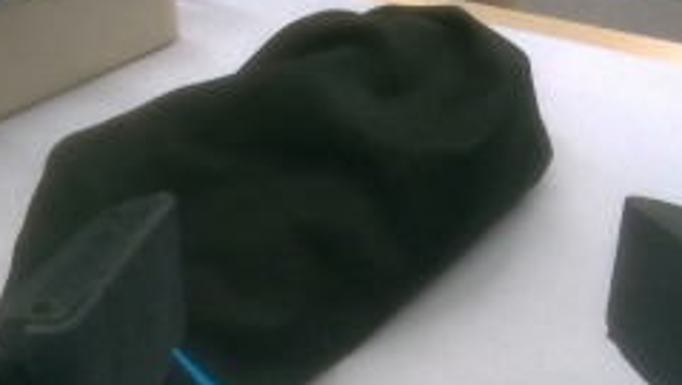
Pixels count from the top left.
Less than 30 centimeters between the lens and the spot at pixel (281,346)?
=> Yep.
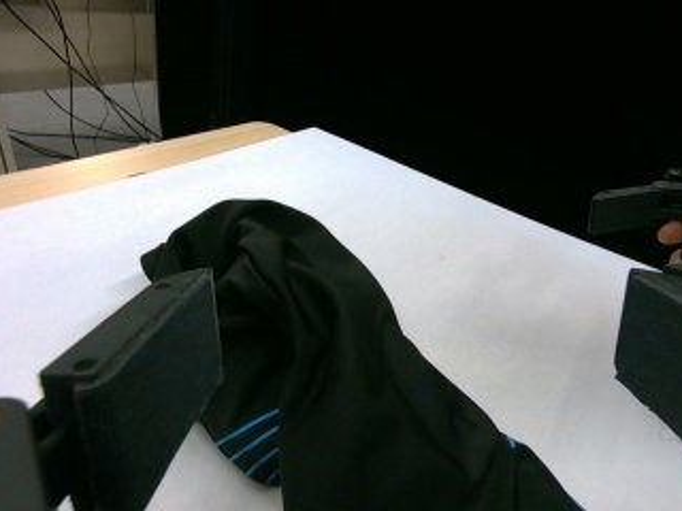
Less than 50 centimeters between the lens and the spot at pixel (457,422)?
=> Yep.
